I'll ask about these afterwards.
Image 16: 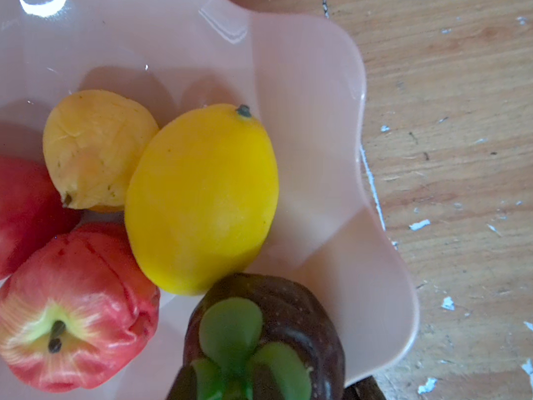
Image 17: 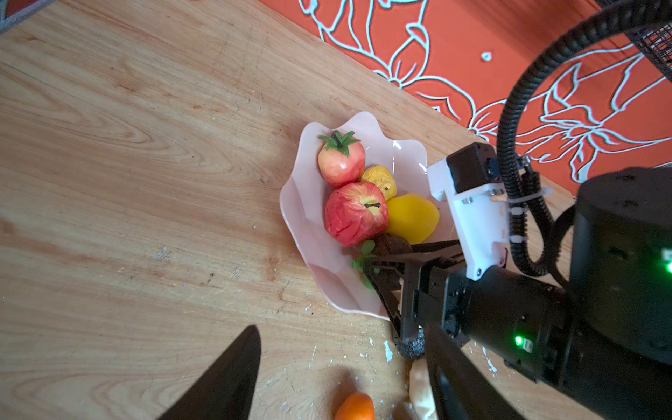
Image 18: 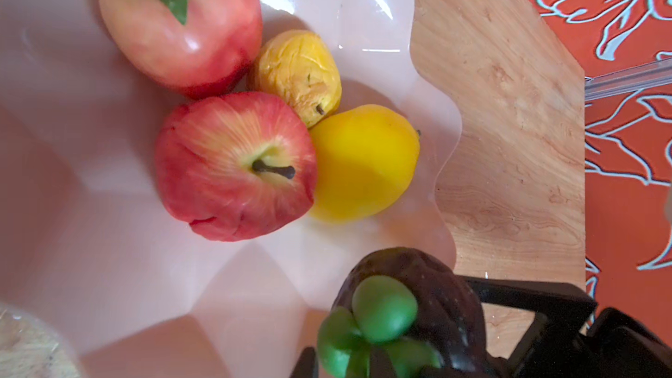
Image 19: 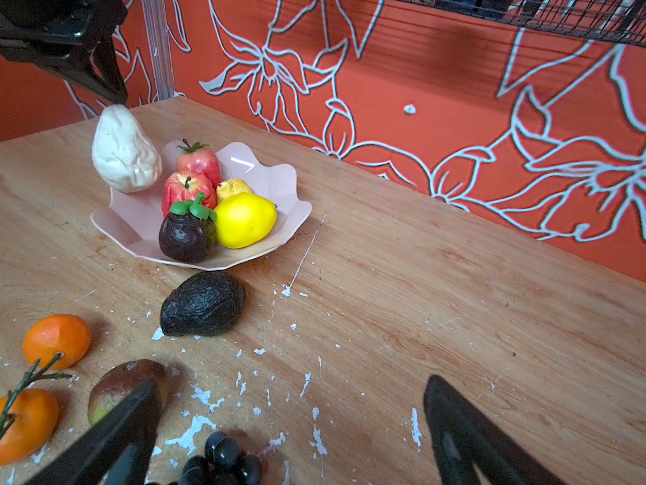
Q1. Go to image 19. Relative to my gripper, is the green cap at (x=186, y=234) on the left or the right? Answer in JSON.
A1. {"value": "left"}

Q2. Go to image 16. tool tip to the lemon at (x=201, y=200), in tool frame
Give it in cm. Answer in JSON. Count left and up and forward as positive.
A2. {"left_cm": 0.6, "up_cm": 3.1, "forward_cm": 4.5}

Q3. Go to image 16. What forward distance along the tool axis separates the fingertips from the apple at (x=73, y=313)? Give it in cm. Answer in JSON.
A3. {"value_cm": 3.5}

